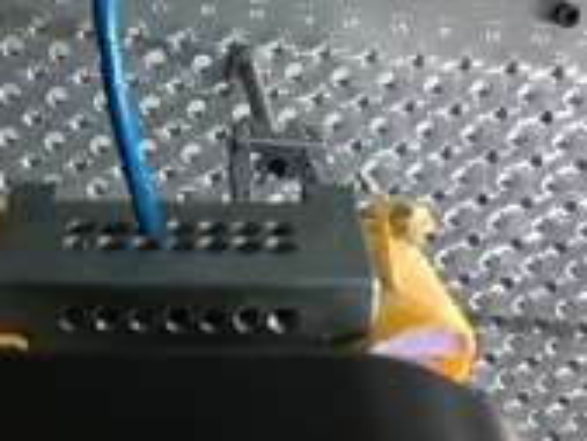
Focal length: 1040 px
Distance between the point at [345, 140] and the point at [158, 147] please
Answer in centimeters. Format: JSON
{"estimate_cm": 8.6}

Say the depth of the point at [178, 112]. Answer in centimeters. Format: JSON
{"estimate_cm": 47.0}

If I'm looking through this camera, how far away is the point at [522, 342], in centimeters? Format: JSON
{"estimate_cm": 53.5}

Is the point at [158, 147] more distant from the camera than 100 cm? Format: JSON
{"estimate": false}

